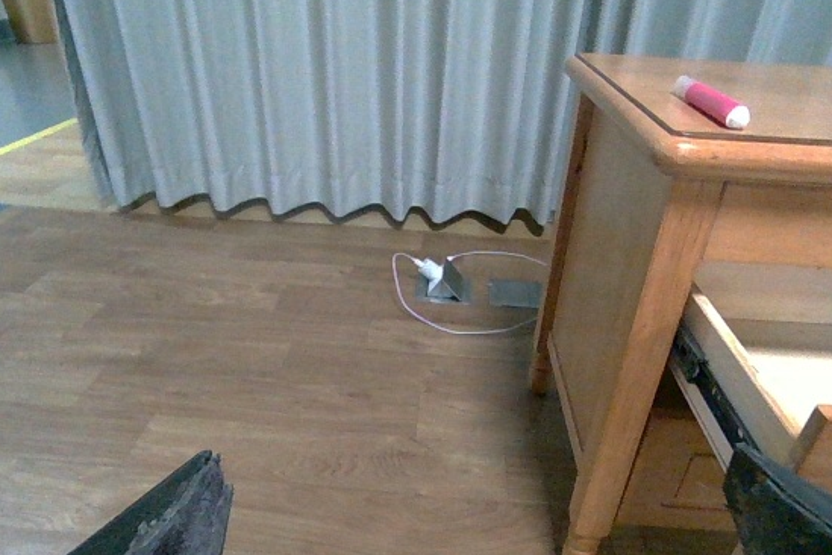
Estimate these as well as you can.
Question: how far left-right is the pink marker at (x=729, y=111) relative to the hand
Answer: Something like 8.3 inches to the right.

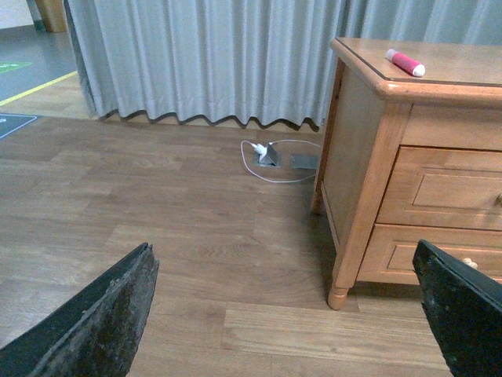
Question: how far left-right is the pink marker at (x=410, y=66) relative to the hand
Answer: Something like 8.3 inches to the right.

